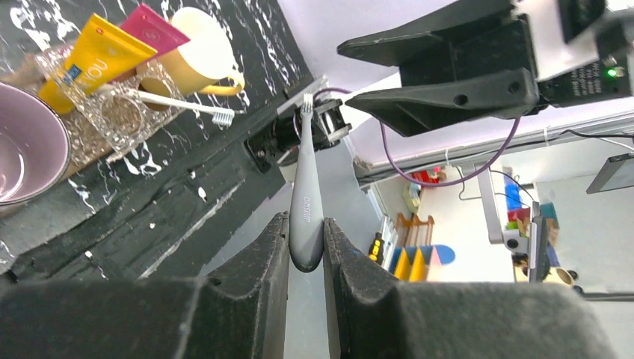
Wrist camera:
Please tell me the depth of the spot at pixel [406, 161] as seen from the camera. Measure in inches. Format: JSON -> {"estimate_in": 34.5}
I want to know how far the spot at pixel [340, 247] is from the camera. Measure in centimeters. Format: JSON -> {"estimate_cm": 10.0}
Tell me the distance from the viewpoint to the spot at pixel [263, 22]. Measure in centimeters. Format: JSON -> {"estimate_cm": 68.5}
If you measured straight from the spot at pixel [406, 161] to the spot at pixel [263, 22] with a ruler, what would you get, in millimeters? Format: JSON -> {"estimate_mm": 496}
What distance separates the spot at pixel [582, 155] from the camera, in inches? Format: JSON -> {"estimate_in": 130.3}
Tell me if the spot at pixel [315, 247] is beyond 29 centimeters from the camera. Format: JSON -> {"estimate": false}
